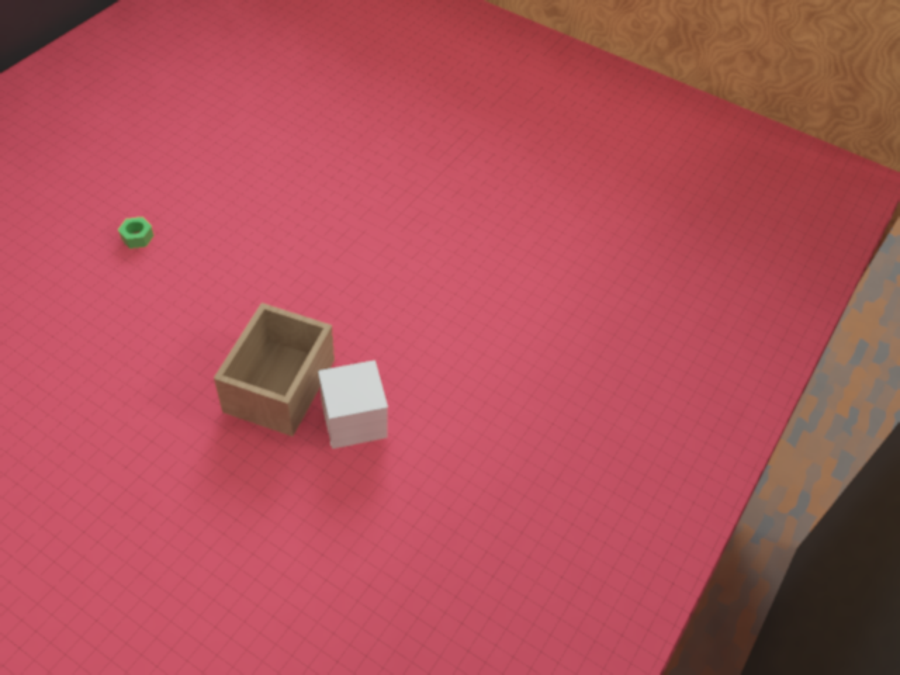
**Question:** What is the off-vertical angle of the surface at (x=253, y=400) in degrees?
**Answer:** 1

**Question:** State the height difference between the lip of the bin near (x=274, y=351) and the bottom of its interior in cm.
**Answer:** 4.3

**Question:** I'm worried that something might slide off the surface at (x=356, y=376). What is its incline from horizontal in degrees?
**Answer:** 0

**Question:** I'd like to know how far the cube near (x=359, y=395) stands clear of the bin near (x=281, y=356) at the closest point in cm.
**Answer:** 0.8

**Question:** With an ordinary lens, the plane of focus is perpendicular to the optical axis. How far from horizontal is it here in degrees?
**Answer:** 38

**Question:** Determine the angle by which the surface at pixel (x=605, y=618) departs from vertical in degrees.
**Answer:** 90

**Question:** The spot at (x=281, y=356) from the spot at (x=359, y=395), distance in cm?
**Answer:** 10.2

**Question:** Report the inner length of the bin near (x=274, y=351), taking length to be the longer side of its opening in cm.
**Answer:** 7.1

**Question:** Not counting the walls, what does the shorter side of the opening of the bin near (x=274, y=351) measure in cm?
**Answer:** 5.3

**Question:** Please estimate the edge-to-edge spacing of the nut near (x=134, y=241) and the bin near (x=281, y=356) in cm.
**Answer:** 15.8

